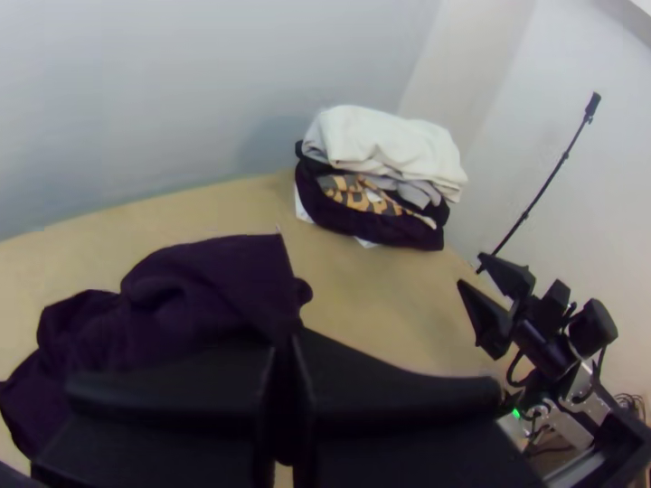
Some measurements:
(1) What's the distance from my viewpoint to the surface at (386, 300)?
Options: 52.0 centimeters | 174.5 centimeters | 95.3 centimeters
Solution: 52.0 centimeters
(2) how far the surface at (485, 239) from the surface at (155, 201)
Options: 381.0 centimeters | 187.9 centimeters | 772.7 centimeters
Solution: 187.9 centimeters
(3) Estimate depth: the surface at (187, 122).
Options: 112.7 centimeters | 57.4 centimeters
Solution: 57.4 centimeters
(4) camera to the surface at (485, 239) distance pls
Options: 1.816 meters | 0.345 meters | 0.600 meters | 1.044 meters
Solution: 1.816 meters
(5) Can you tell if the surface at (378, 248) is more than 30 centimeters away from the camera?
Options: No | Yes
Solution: Yes
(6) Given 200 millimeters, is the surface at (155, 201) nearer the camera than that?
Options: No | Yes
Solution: No
